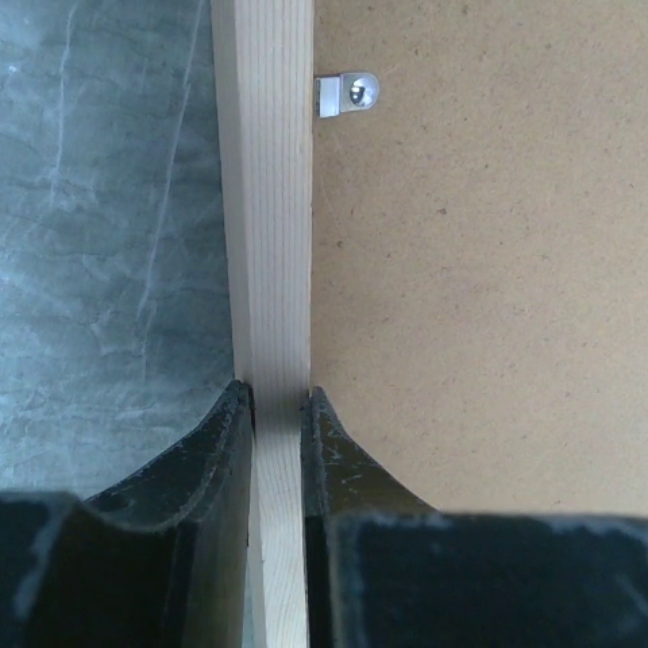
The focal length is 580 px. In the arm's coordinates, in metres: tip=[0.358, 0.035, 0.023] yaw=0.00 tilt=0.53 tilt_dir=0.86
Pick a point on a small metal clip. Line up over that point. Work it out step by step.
Small metal clip: at (344, 91)
Spot straight below the gripper: (277, 387)
Error right in the picture ≈ 0.014 m
Error up in the picture ≈ 0.072 m
Picture right, in the arm's axes = (cos(yaw), sin(yaw)) = (cos(0.00), sin(0.00)) = (1.000, 0.000)
Picture up, in the arm's axes = (-sin(yaw), cos(yaw)) = (0.000, 1.000)
Move = error right * picture right + error up * picture up = 0.014 * (1.000, 0.000) + 0.072 * (0.000, 1.000) = (0.014, 0.072) m
Target = tip + move = (0.358, 0.035) + (0.014, 0.072) = (0.372, 0.107) m
Distance to move = sqrt(0.014^2 + 0.072^2) = 0.073 m
Lined up already (within 0.02 m)? 0.073 >= 0.02, so no
